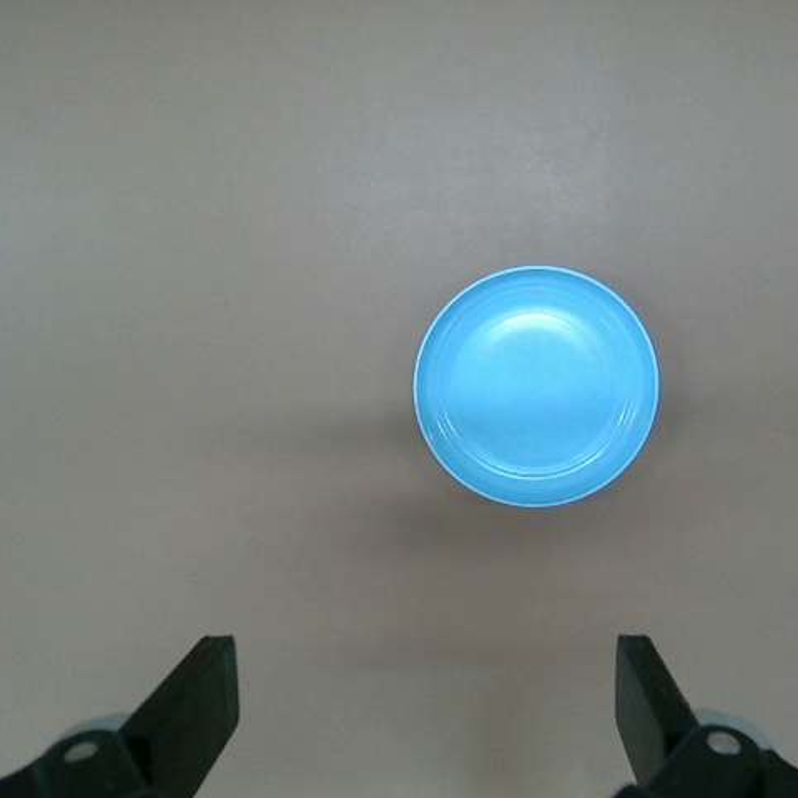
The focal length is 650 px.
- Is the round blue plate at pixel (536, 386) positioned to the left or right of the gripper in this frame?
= right
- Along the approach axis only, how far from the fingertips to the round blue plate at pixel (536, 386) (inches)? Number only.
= 14.9
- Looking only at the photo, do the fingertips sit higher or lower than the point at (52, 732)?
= higher
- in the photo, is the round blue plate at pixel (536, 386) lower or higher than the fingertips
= higher
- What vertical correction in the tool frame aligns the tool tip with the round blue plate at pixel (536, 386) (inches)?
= 1.8 up
